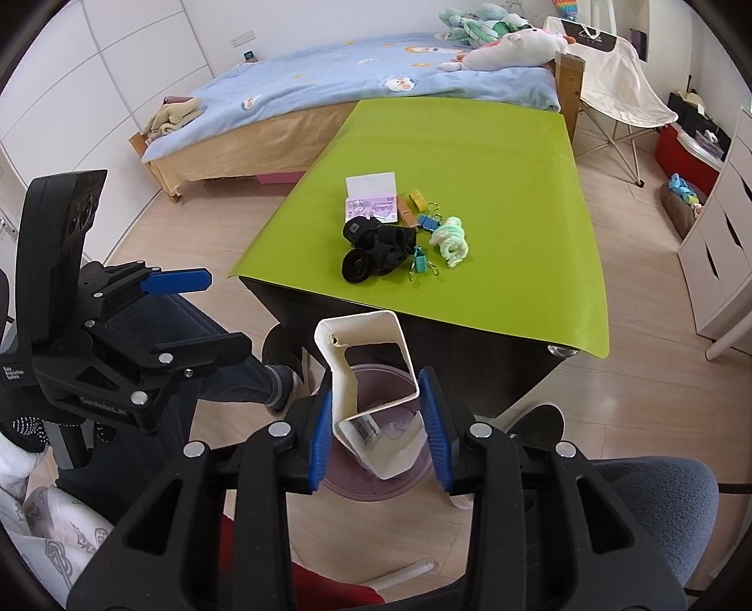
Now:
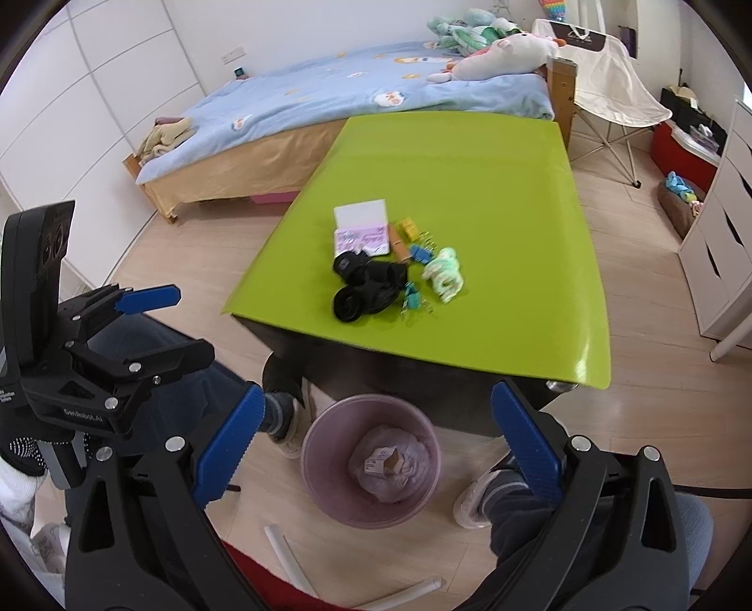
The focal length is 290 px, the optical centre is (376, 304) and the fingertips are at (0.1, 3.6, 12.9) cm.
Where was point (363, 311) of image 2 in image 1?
[372, 271]
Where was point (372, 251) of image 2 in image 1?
[381, 219]
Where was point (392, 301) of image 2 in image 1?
[400, 263]
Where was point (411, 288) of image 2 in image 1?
[419, 251]
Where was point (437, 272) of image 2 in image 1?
[444, 237]
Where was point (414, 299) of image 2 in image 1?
[421, 262]
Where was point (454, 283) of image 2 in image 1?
[460, 249]
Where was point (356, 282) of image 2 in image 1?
[365, 245]
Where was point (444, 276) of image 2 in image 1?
[451, 241]
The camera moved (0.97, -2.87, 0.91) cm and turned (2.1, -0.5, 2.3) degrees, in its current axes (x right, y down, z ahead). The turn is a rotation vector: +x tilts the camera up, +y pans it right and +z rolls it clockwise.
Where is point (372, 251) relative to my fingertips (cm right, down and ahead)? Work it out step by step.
In image 1: (381, 219)
Lens distortion: too large to triangulate
Depth ≈ 33.4 cm
Right of the camera = (x - centre x) · depth / focal length = (372 - 376) · 33.4 / 290 = -0.5 cm
Down from the camera = (y - centre y) · depth / focal length = (251 - 304) · 33.4 / 290 = -6.1 cm
From the fingertips = (right, down, depth) - fingertips = (-0.5, -6.1, 33.4) - (0.1, 3.6, 12.9) = (-0.6, -9.7, 20.5) cm
Between the fingers? no
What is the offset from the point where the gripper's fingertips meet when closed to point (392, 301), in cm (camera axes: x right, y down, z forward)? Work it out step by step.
In image 1: (400, 263)
Lens distortion: small
With the camera's turn undone = (400, 263) rotated by (-2.1, 0.5, -2.3) degrees = (401, 273)
Disparity in y = 273 - 301 = -28 px
Pixels from centre = 273 - 304 = -31 px
Depth = (focal length · move down - pixels from centre · move ahead) / disparity = (290 · (-2.87) - (-31) · 0.91) / (-28) = (-832.3 - (-28.21)) / (-28) = -804.09 / (-28) = 28.7 cm
Right of the camera = (x - centre x) · depth / focal length = (392 - 376) · 28.7 / 290 = 1.6 cm
Down from the camera = (y - centre y) · depth / focal length = (301 - 304) · 28.7 / 290 = -0.3 cm
From the fingertips = (right, down, depth) - fingertips = (1.6, -0.3, 28.7) - (0.1, 3.6, 12.9) = (1.5, -3.9, 15.8) cm
Between the fingers? no
